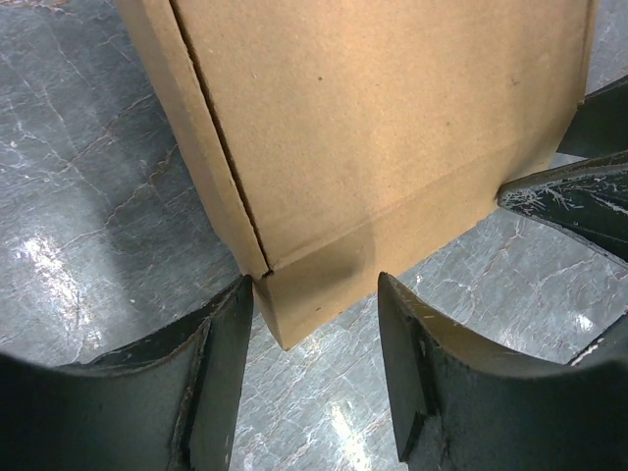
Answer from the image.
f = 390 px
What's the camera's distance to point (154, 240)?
Close to 0.155 metres.

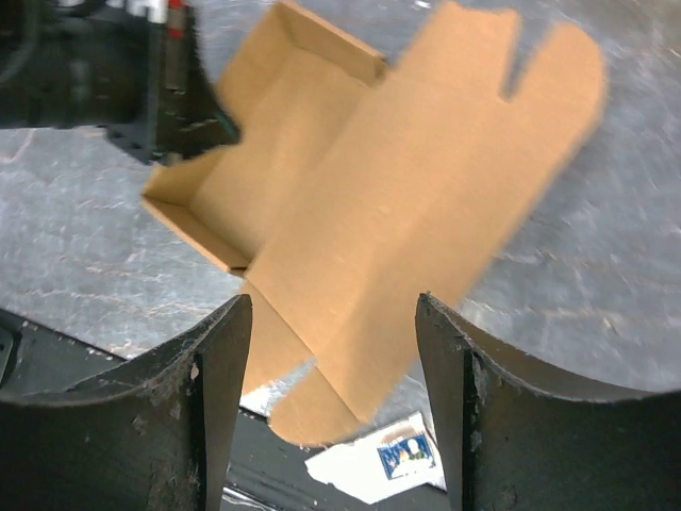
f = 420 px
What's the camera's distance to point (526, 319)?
Close to 0.299 metres.

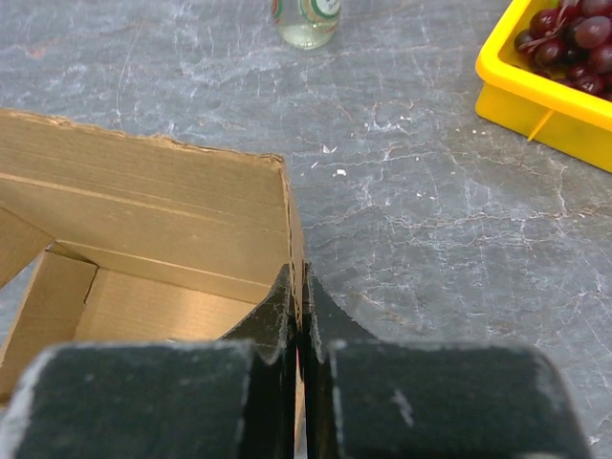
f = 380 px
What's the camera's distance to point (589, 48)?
Close to 0.269 metres.

